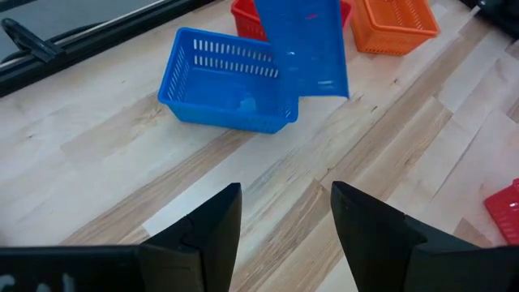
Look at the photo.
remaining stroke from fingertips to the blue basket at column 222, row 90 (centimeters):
26.5
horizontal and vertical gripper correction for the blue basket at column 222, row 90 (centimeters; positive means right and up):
[-6.4, 0.9]
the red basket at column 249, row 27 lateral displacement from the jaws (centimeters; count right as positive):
-2.9
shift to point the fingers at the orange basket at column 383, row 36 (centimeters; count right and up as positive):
[18.0, 8.1]
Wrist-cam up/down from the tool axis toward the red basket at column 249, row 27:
up
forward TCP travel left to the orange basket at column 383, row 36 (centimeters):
35.1
